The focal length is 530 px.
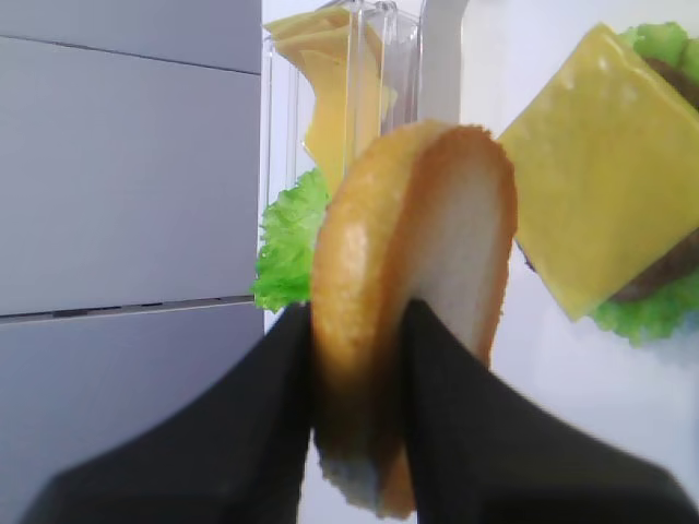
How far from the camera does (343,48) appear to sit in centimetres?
32.6

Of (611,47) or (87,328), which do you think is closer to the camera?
(611,47)

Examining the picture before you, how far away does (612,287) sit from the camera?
18.8 centimetres

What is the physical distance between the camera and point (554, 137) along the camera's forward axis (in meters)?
0.21

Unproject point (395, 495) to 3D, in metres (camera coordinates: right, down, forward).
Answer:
(0.010, 0.056, 0.118)

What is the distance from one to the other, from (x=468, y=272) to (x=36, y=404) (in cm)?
77.0

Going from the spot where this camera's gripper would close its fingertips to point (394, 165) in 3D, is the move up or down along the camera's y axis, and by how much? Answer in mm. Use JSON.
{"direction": "up", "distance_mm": 42}

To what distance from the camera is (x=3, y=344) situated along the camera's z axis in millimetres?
695

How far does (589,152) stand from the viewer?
0.20m

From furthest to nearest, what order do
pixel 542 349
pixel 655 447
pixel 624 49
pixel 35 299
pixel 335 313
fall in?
pixel 35 299, pixel 542 349, pixel 655 447, pixel 624 49, pixel 335 313

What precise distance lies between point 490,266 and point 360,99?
0.626 ft

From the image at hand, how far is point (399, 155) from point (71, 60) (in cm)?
75.8

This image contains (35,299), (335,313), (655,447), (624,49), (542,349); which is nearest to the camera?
(335,313)

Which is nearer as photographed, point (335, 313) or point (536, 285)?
point (335, 313)

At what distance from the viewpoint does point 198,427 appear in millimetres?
69

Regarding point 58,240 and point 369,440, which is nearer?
point 369,440

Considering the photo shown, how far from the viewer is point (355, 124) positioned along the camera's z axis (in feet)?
1.04

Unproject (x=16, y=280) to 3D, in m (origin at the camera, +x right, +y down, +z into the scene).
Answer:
(-0.431, 0.055, 0.696)

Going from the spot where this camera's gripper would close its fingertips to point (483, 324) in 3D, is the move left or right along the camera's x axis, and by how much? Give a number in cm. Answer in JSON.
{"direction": "right", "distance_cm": 3.7}

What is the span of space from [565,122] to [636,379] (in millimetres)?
114

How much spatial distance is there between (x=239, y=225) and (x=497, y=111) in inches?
25.96

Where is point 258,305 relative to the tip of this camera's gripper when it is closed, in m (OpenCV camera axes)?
(-0.064, 0.019, 0.246)

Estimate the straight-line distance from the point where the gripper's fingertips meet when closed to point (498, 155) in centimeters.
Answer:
6.5

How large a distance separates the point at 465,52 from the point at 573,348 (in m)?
0.17

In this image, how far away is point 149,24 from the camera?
793 mm

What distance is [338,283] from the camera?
9.9cm

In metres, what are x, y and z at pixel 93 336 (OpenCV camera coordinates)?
(-0.364, 0.141, 0.762)
